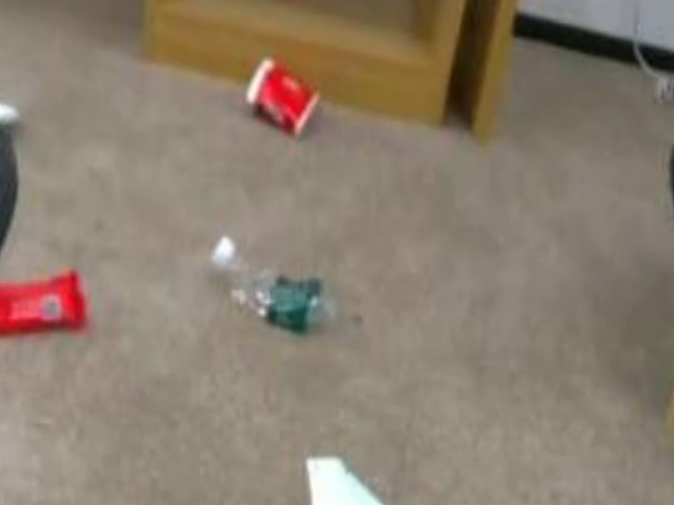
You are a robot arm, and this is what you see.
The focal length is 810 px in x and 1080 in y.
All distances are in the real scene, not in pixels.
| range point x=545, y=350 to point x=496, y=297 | 9.9 cm |
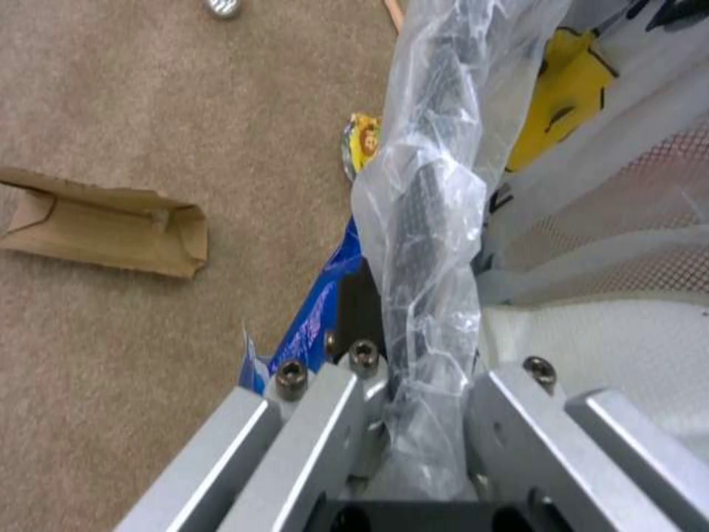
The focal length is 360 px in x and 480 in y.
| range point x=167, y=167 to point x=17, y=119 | 17.8 cm |
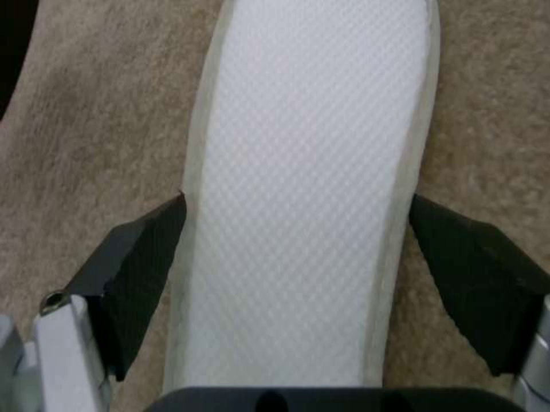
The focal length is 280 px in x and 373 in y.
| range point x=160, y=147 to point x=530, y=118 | 21.4 cm |
